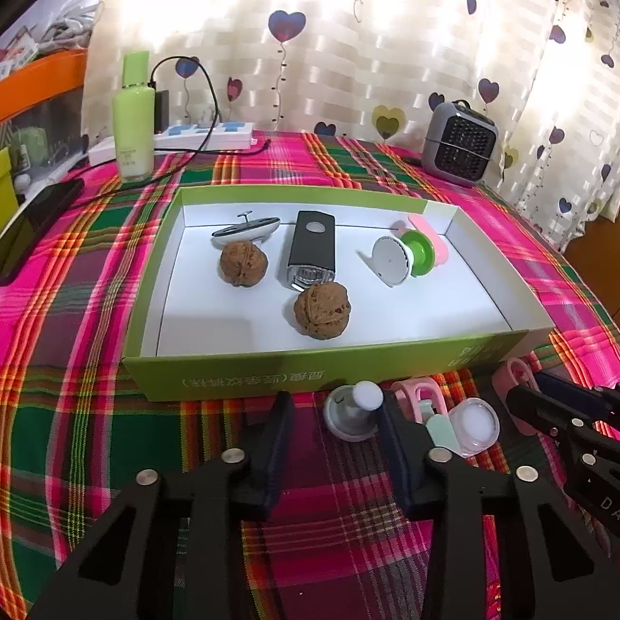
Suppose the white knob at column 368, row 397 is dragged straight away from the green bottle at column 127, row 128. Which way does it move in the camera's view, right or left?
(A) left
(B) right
B
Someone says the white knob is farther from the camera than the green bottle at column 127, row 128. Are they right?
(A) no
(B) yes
A
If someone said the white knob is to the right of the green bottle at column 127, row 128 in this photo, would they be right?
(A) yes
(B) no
A
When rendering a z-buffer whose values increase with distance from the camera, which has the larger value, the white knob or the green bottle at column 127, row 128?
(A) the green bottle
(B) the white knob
A
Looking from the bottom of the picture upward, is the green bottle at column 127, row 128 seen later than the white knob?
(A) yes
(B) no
A
